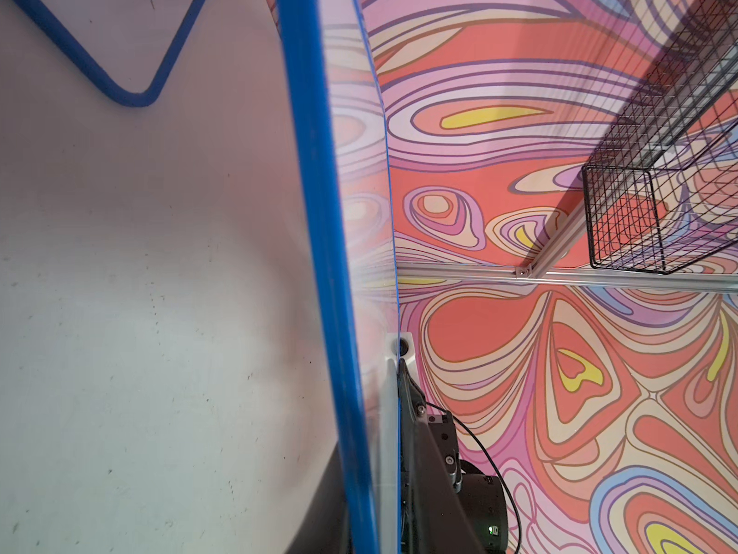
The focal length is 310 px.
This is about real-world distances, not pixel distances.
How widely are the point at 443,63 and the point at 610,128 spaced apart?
0.26 meters

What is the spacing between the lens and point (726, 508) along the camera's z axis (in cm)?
59.8

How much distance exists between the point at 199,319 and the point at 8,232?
0.356 feet

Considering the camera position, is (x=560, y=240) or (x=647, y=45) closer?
(x=647, y=45)

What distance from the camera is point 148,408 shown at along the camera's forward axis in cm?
17.5

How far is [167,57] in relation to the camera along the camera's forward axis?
0.17m

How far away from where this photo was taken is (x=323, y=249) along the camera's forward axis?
0.200 ft

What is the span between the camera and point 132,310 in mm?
163

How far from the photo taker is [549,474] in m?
0.66

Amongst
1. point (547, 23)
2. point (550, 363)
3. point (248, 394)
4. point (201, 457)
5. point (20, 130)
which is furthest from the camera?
point (550, 363)

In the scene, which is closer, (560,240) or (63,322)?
(63,322)

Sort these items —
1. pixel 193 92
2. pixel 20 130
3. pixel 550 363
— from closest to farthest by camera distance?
pixel 20 130 < pixel 193 92 < pixel 550 363

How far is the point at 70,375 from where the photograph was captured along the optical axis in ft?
0.45

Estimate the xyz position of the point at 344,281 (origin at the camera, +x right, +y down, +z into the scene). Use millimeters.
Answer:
(-5, 1, 63)

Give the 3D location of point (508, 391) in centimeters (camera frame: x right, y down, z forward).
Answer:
(32.8, 25.1, 72.6)

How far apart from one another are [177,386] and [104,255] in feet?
0.29

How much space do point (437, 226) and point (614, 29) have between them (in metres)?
0.41

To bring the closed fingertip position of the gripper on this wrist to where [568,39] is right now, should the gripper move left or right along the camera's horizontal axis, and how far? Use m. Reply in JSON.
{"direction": "right", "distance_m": 0.219}

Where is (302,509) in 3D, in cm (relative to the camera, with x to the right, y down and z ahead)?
(-9.0, 29.4, 42.3)

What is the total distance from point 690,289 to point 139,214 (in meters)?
1.09

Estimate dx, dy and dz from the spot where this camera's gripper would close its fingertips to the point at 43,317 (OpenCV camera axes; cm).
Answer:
(-13.1, -3.4, 2.9)

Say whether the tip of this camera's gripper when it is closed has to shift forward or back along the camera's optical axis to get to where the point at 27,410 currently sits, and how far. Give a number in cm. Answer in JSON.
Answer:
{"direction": "forward", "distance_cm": 2.5}

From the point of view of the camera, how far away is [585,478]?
2.121 ft

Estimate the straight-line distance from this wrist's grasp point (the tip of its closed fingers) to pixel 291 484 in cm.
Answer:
35.7

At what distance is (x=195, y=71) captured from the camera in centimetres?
19.9

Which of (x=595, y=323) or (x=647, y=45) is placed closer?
(x=647, y=45)

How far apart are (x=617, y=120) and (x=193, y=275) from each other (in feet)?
1.77
